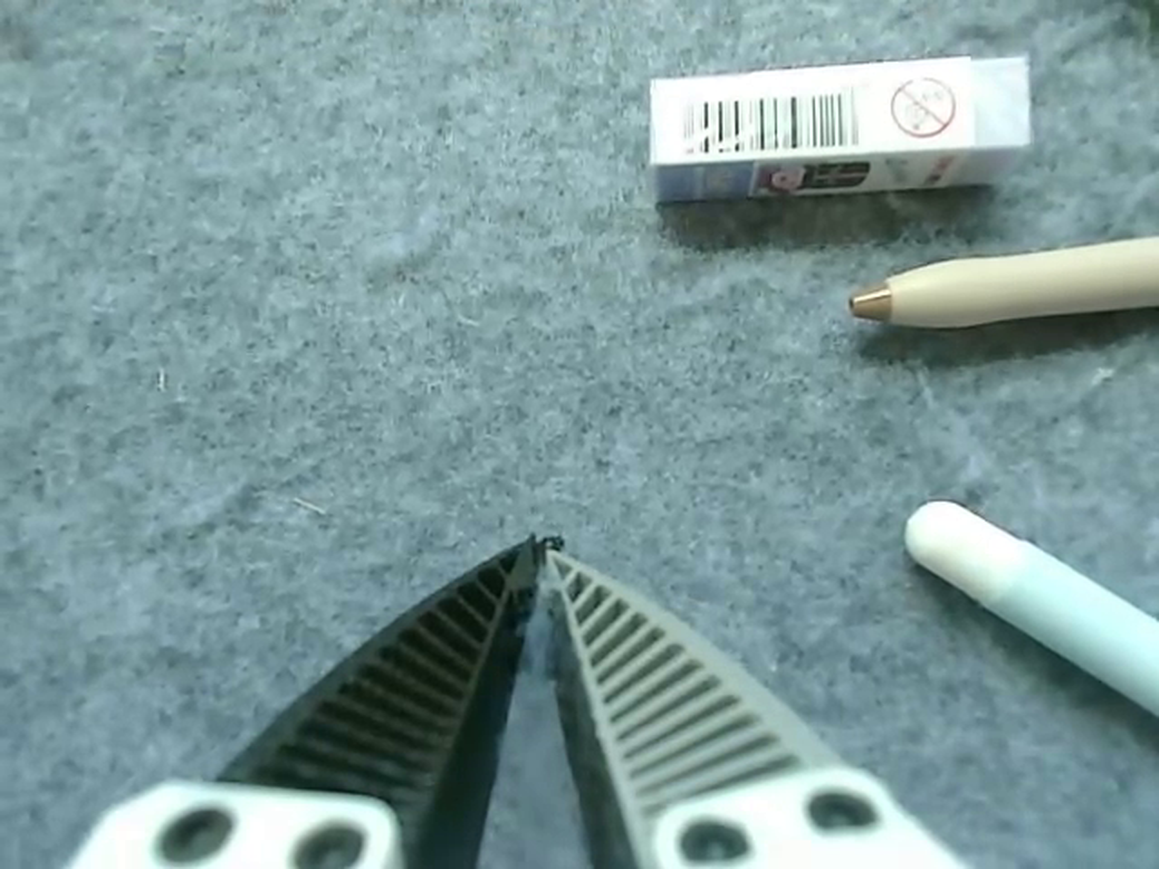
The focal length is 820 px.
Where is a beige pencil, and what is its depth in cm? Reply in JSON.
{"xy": [1112, 276], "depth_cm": 12.8}
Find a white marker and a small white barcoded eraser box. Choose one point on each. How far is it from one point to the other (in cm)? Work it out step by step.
White marker: at (1007, 574), depth ~ 12.1 cm
Small white barcoded eraser box: at (895, 125), depth ~ 12.7 cm
Offset across the image ~ 7.0 cm
Depth offset = 12.7 - 12.1 = 0.6 cm
Distance = sqrt(offset across the image**2 + depth offset**2) = sqrt(7.0**2 + 0.6**2) = 7.0 cm
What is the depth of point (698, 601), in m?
0.137
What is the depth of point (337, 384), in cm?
15.3
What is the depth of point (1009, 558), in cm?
12.1
